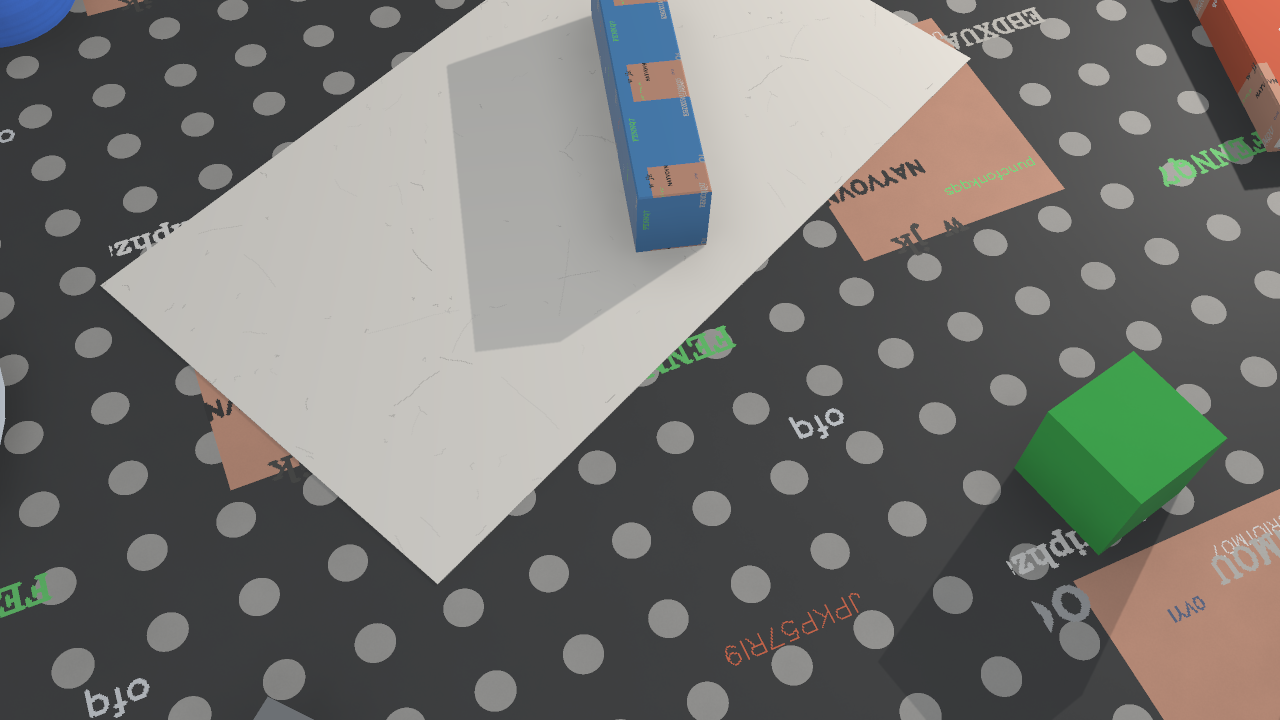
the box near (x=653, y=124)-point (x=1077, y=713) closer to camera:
point (x=1077, y=713)
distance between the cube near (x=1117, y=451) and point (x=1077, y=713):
4.5 in
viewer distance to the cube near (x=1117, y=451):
21.8 in
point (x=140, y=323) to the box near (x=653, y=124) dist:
11.1 in
